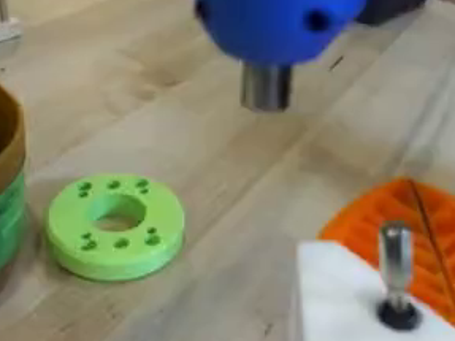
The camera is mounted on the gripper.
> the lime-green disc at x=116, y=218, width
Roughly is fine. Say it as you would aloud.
eight centimetres
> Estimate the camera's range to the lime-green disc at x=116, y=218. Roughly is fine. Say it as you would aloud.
forty centimetres
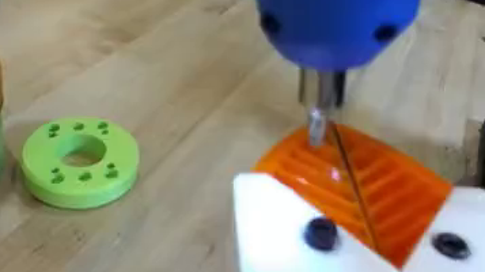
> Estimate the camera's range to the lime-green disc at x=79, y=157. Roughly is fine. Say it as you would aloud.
forty centimetres
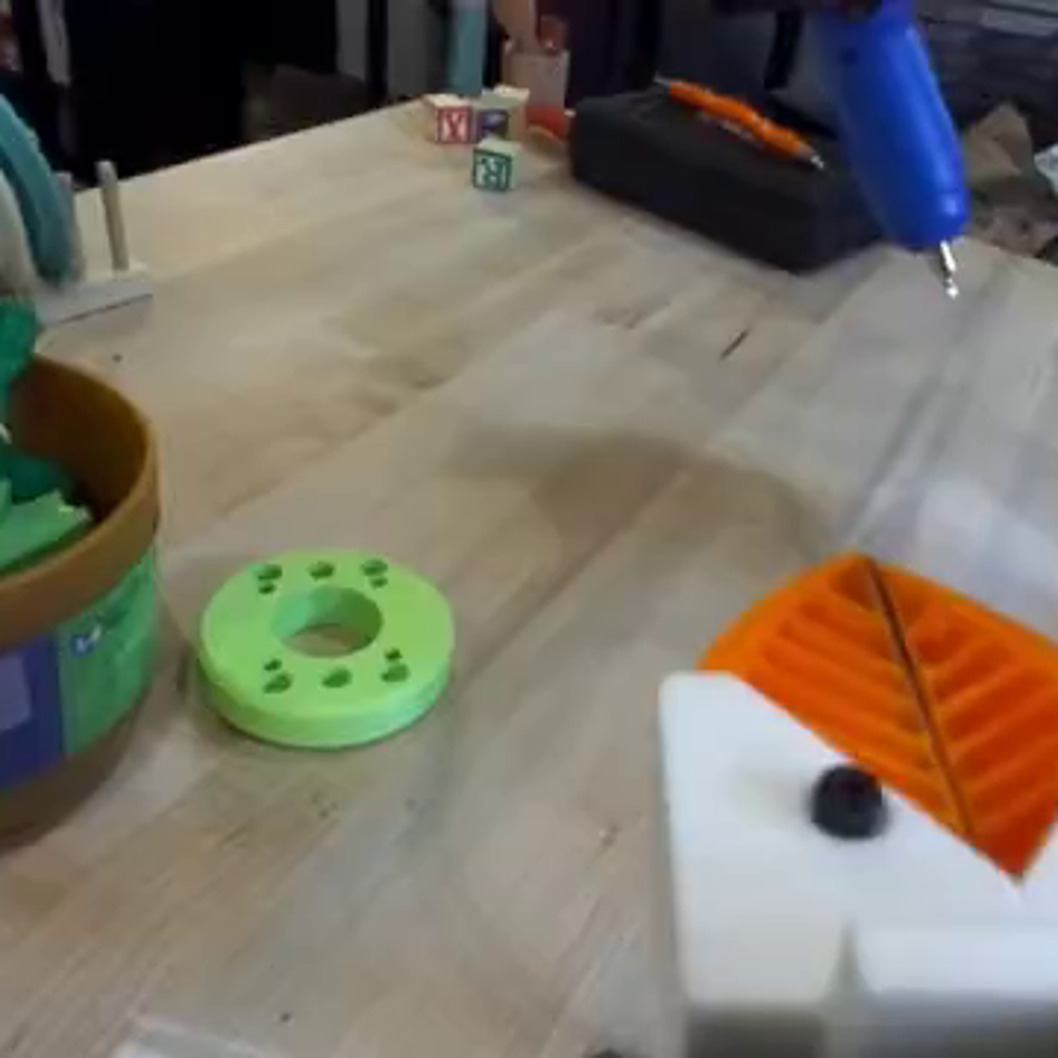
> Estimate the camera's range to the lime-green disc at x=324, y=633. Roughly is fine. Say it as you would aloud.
forty centimetres
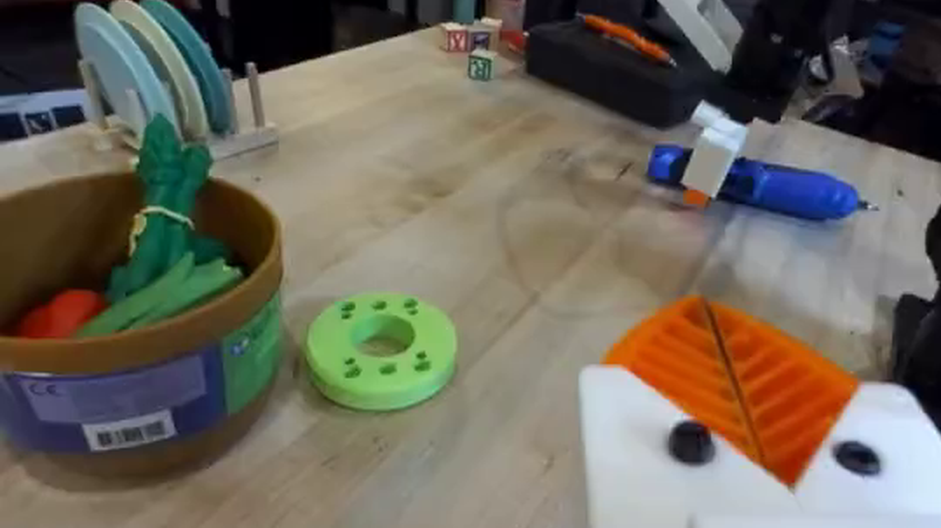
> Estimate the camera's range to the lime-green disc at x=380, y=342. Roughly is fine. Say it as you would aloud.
forty centimetres
